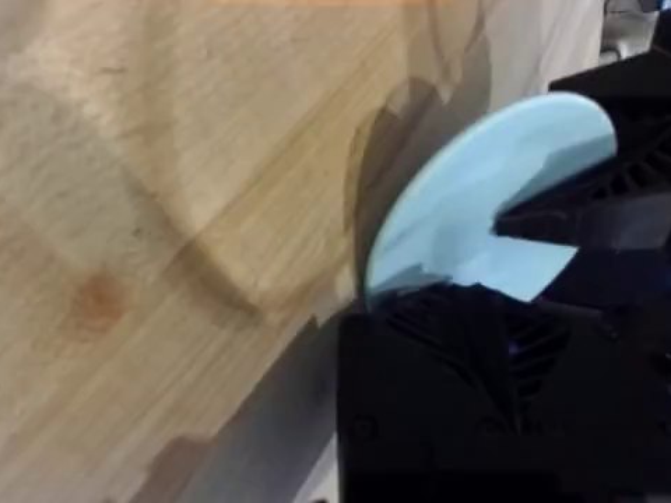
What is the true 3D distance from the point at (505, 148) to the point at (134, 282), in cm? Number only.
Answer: 12.9
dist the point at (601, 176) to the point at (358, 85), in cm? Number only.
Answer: 9.8
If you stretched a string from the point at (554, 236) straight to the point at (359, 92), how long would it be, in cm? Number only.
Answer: 9.0
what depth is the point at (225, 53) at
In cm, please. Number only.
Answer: 10.7
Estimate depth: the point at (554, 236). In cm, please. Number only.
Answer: 18.8
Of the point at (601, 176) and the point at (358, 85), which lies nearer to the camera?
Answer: point at (358, 85)
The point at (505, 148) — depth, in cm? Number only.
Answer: 17.3
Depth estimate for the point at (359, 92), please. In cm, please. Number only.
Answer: 16.0
